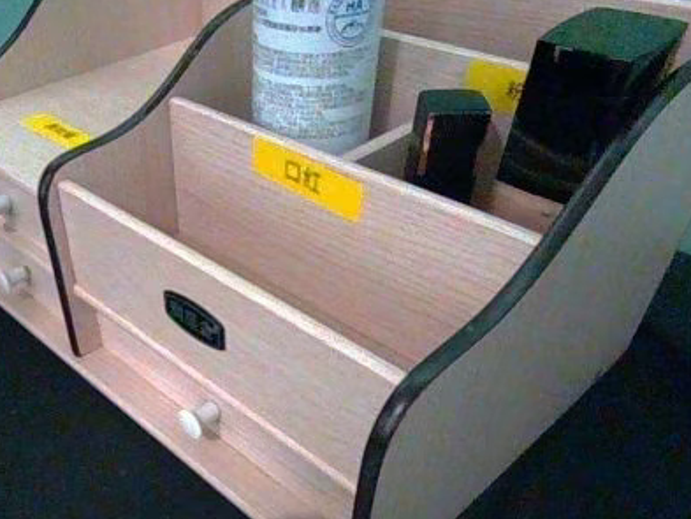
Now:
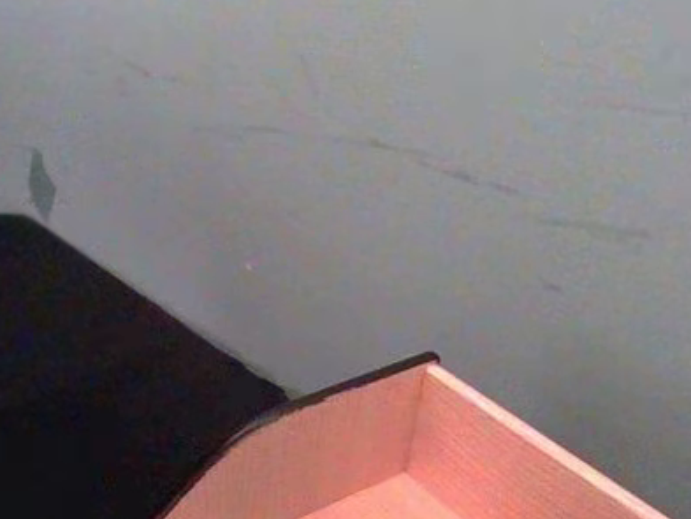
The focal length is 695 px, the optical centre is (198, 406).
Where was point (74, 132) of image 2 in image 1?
out of view
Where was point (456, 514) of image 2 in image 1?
hidden
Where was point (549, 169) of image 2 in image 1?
out of view
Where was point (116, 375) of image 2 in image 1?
out of view
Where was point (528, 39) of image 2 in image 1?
out of view
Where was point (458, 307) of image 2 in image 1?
out of view
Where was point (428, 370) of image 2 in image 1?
out of view
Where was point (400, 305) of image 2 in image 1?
out of view
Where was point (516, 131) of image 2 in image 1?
out of view
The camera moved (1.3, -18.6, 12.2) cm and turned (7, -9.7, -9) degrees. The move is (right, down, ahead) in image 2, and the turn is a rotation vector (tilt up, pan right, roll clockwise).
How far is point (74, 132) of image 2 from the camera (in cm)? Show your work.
In image 1: out of view, so can't triangulate
Estimated depth ≈ 60.3 cm
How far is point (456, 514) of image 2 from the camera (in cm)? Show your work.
In image 1: hidden, so can't triangulate
Estimated depth ≈ 27.1 cm
